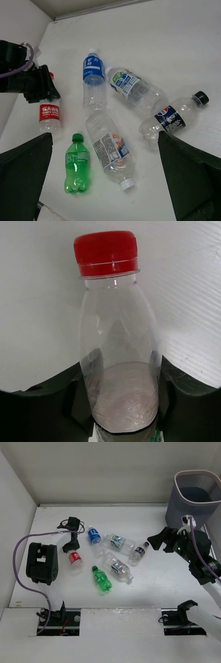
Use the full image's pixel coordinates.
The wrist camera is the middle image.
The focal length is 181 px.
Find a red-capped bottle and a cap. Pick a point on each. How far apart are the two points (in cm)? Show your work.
Red-capped bottle: pixel (119, 359), depth ≈ 10.6 cm
Cap: pixel (106, 251), depth ≈ 9.7 cm
Difference across the image ≈ 6.0 cm
Depth difference = 10.6 - 9.7 = 0.9 cm
Total distance = sqrt(difference across the image^2 + depth difference^2) = sqrt(6.0^2 + 0.9^2) = 6.1 cm
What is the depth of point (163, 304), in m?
0.154
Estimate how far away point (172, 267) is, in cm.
14.1
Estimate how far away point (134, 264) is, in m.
0.107
